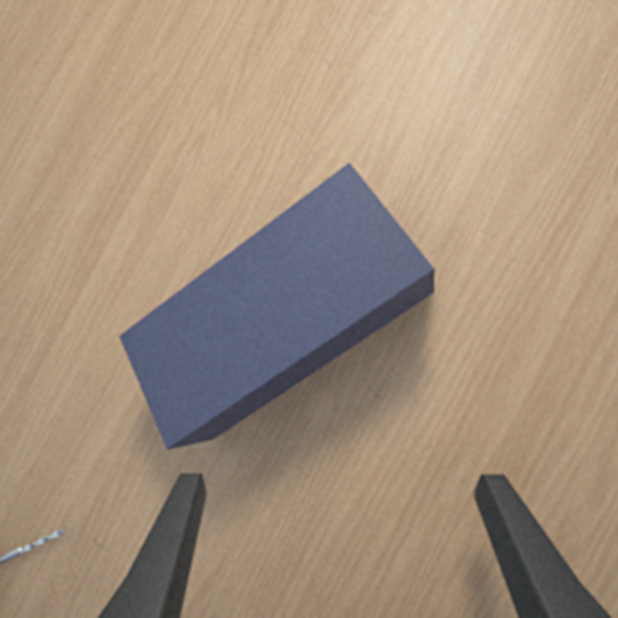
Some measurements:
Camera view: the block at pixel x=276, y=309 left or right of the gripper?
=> Left
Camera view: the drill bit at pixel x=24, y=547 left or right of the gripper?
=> Left
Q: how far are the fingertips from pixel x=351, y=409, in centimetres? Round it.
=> About 4 centimetres
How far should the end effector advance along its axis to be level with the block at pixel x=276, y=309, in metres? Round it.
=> About 0.05 metres
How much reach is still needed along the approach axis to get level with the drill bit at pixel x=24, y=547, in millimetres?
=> About 23 millimetres
